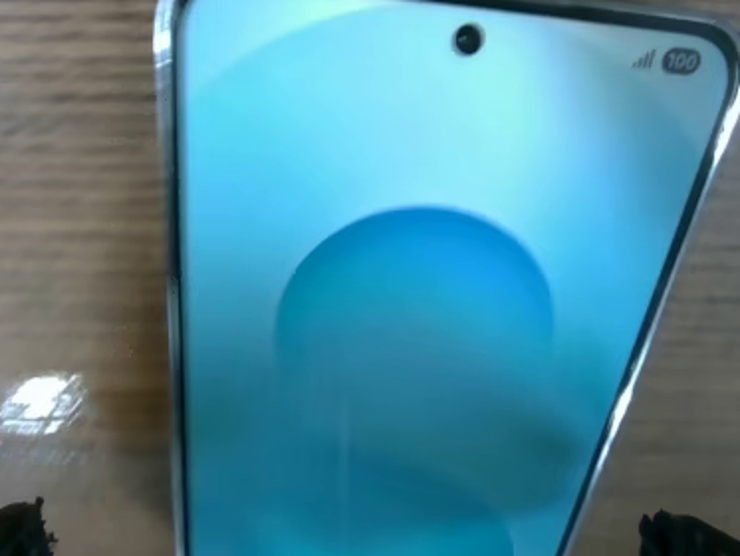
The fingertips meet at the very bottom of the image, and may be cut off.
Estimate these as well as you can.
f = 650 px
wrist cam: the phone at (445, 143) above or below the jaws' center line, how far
5.6 cm up

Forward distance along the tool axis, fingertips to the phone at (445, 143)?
1.4 cm

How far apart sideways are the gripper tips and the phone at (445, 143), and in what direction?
1.2 cm to the right

